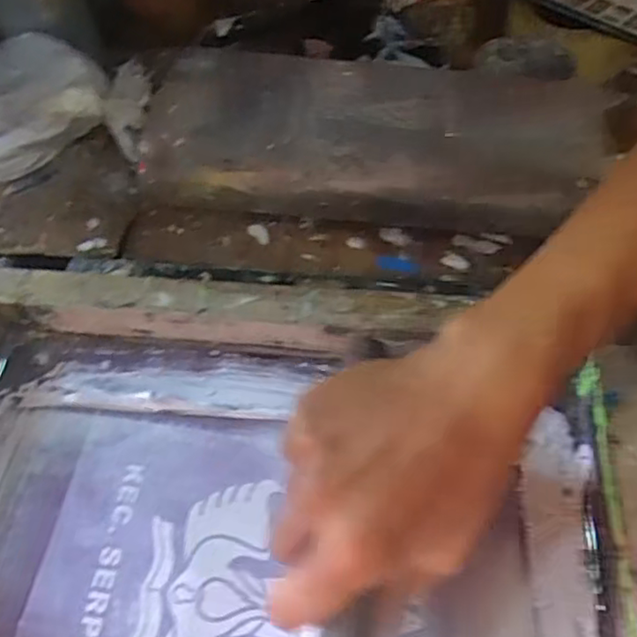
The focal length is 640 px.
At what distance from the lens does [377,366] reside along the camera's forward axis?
1.004ft

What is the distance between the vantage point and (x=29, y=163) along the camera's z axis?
21.82 inches

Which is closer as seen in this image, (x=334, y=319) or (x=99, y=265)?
(x=334, y=319)

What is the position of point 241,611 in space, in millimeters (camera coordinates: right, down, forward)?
(-44, 162, 376)

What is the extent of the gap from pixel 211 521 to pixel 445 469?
0.601ft

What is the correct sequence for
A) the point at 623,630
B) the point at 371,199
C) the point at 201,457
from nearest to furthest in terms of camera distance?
1. the point at 623,630
2. the point at 201,457
3. the point at 371,199

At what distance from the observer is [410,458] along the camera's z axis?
270mm

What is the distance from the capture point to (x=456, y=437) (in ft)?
0.90

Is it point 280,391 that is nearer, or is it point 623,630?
point 623,630

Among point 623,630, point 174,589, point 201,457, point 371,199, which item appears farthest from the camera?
point 371,199

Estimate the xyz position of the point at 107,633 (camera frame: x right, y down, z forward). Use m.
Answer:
(-0.118, 0.173, 0.370)

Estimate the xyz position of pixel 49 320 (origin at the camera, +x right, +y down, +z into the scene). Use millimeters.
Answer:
(-192, 1, 449)

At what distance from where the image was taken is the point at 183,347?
0.46m

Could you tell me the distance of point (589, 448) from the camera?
1.354 feet

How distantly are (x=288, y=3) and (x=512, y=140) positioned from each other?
358 mm

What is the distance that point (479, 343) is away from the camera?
0.29 m

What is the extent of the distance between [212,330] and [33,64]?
316mm

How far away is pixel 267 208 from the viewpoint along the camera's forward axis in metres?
0.51

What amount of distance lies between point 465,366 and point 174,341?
24.1 cm

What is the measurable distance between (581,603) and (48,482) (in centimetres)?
31.7

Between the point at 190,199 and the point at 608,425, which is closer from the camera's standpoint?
the point at 608,425

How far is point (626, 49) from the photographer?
1.919 ft

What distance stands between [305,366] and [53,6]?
1.332 feet
